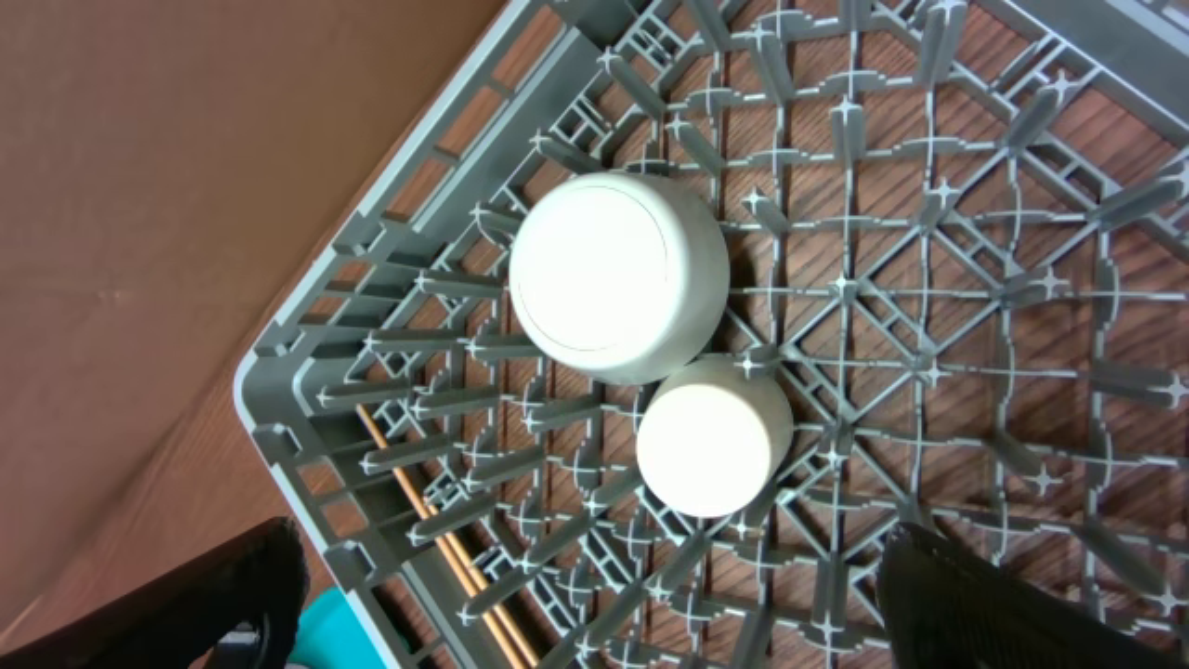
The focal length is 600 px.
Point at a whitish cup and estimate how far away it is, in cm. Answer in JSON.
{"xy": [716, 441], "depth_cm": 25.6}
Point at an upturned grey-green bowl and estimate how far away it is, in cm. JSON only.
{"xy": [617, 275], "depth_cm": 29.1}
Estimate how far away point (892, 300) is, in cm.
31.6
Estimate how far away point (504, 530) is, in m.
0.418
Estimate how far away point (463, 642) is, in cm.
37.8
